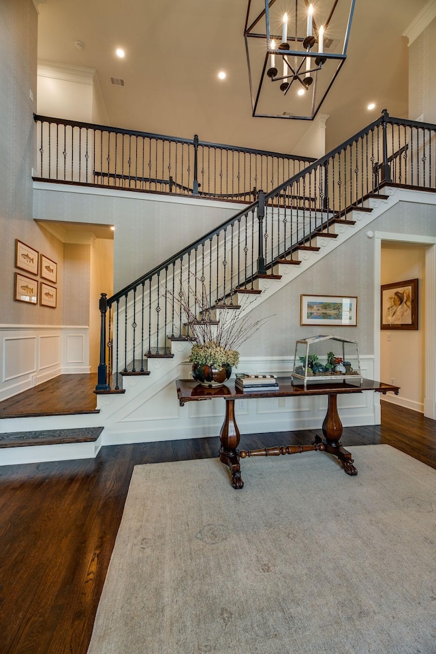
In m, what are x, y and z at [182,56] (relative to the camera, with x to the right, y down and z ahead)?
(-0.61, -4.70, 4.77)

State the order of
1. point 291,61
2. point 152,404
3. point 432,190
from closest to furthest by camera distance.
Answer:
point 152,404 → point 432,190 → point 291,61

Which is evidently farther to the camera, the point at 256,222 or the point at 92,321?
the point at 92,321

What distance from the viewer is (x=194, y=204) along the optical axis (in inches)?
178

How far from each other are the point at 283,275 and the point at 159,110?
5301 mm

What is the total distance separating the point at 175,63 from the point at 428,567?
714 cm

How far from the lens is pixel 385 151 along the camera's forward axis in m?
3.80

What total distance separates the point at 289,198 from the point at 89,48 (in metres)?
4.23

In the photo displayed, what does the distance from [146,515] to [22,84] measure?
520cm

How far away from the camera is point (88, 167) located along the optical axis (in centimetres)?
495

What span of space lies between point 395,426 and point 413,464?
1.14 meters

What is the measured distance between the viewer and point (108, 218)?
4.18 meters

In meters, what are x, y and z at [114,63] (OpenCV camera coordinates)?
(-1.86, -4.70, 4.90)

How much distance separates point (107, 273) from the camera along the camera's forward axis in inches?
270

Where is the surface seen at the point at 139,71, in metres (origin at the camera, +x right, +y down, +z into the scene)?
(-1.45, -4.69, 5.05)

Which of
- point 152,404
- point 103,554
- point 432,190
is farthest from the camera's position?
point 432,190

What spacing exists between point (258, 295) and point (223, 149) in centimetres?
290

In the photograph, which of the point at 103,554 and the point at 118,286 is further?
the point at 118,286

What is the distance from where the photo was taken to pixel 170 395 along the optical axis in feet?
10.1

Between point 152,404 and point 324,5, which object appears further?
point 324,5

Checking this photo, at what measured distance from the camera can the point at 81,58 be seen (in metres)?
4.82

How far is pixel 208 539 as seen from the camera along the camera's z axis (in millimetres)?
1642

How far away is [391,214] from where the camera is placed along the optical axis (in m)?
3.77
